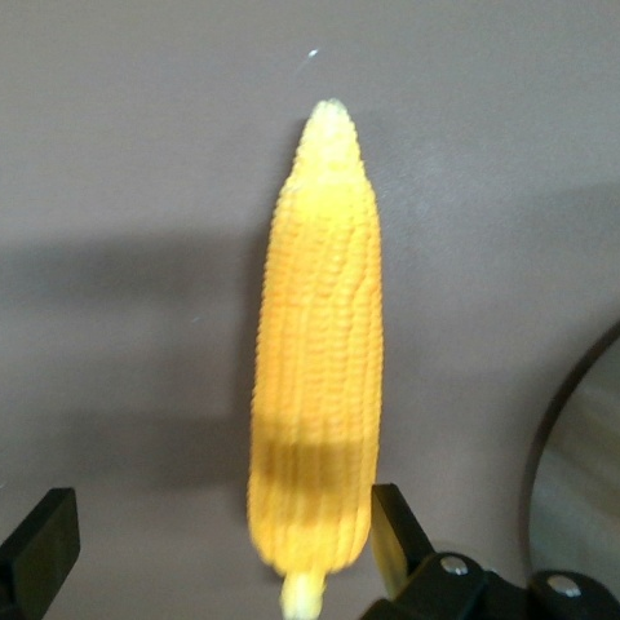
### On which side, left or right, of the fingers is the corn at (x=315, y=362)? Answer in JSON.
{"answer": "right"}

### What's the approach distance from the fingertips to the corn at (x=315, y=362)? Report lengths in centimeters. Answer in JSON.
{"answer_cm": 1.2}

